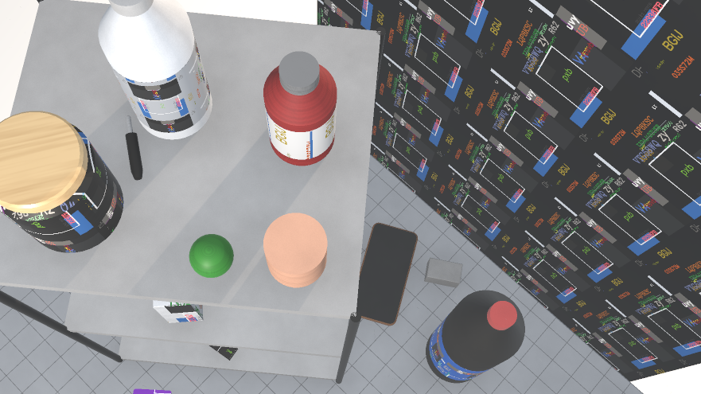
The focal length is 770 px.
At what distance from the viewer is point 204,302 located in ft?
2.065

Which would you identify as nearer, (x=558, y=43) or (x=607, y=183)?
(x=558, y=43)

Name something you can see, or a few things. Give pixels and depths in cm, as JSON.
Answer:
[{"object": "cylinder", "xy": [295, 249], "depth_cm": 59.8}, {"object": "block", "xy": [443, 272], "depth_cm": 114.1}, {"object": "bottle", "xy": [301, 109], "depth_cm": 58.3}]

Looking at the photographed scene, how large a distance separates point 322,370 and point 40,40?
614 mm

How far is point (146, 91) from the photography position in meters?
0.589

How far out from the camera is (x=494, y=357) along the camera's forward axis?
2.935 ft

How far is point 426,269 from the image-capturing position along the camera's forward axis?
1.162 meters

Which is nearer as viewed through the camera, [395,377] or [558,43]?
[558,43]

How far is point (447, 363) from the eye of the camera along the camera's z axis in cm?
101.2

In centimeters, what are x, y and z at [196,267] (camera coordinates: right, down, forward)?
(-12.3, 5.6, 61.2)

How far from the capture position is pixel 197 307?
0.836 metres

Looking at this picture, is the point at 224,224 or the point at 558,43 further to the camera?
the point at 558,43

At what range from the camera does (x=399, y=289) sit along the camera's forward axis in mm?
1156

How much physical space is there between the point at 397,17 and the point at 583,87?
33.7 cm

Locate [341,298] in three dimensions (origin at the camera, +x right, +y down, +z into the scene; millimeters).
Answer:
(-7, 84, 635)

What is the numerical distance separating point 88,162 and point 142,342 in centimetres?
60.6

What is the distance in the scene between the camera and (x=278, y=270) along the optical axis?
0.594 metres

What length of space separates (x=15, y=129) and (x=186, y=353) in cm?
62.1
